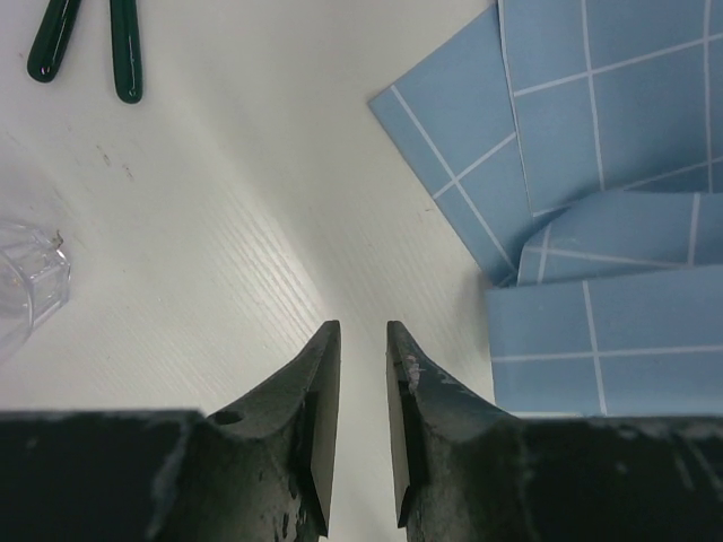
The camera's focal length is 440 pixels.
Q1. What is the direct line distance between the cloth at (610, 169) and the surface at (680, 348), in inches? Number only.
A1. 5.1

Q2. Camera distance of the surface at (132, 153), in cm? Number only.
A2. 26.5

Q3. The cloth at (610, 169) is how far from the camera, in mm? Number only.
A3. 303

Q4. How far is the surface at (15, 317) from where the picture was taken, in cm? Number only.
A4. 25.9

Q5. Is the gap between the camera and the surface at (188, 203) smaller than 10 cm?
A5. no

